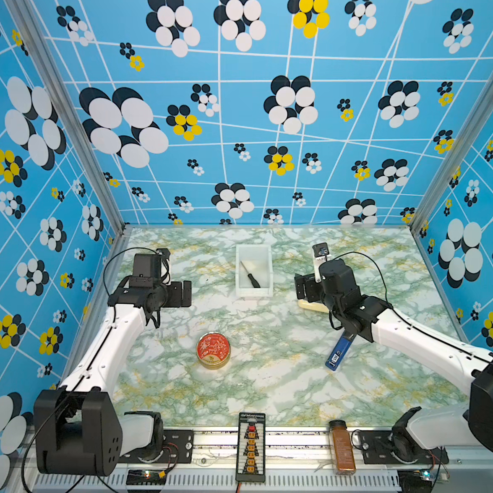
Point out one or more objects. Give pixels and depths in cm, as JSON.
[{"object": "black power strip orange plugs", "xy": [251, 467], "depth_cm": 70.6}]
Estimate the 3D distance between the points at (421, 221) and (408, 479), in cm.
86.0
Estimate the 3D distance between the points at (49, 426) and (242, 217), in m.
0.95
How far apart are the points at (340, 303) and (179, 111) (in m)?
0.72
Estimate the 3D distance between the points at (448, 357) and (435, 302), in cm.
62.0
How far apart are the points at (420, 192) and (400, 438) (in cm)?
84.2
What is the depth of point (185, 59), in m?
0.81
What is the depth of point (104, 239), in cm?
117.1
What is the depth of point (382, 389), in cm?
83.6
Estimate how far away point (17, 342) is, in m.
0.74
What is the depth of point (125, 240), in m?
1.21
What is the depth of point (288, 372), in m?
0.87
